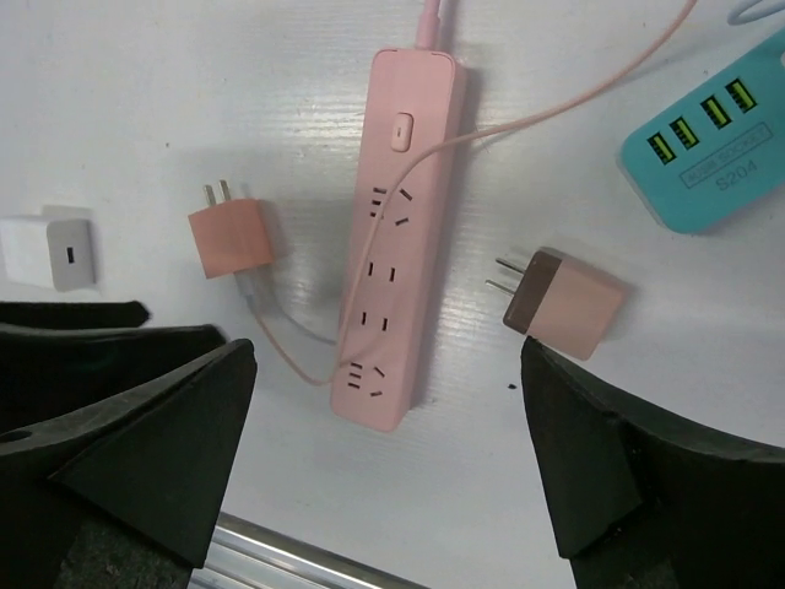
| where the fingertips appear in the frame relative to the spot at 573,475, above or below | above |
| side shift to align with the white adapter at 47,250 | left by 25.7 cm |
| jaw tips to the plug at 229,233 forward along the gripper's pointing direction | 13.0 cm |
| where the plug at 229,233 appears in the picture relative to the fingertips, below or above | above |
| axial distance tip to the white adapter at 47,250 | 16.4 cm |
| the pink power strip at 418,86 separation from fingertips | 14.0 cm |
